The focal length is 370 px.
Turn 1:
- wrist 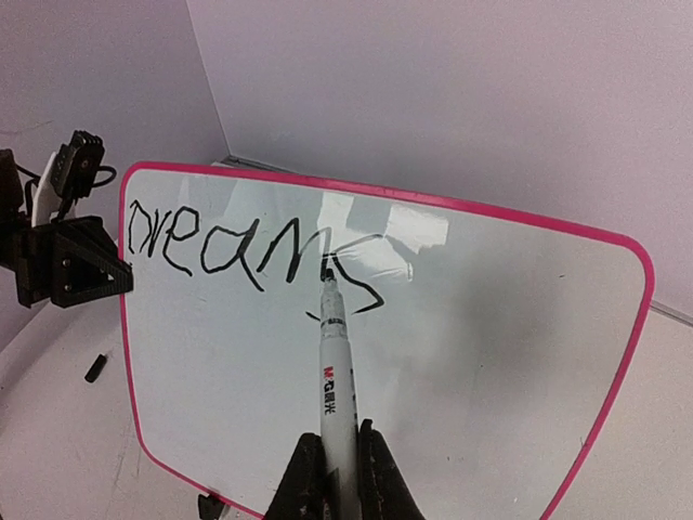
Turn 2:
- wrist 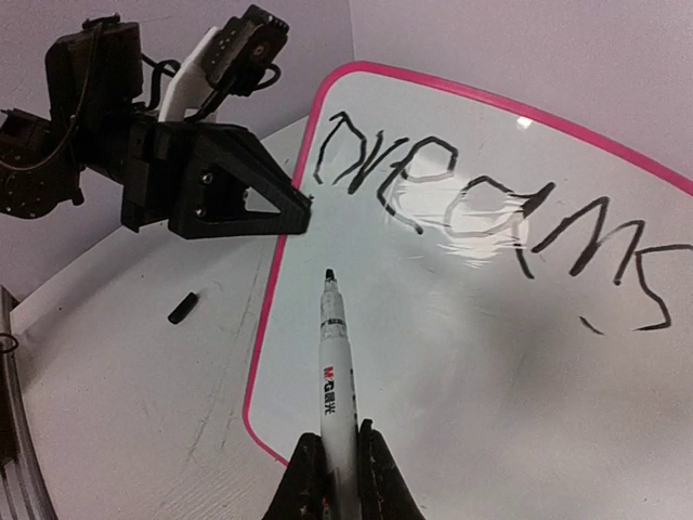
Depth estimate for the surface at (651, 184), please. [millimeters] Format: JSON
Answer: {"value_mm": 115}
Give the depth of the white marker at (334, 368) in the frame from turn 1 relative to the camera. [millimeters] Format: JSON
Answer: {"value_mm": 101}
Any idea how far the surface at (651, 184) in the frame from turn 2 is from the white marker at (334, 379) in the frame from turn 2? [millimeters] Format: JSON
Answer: {"value_mm": 146}
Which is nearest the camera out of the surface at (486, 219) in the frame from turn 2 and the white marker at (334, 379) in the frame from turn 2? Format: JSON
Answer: {"value": "white marker at (334, 379) in the frame from turn 2"}
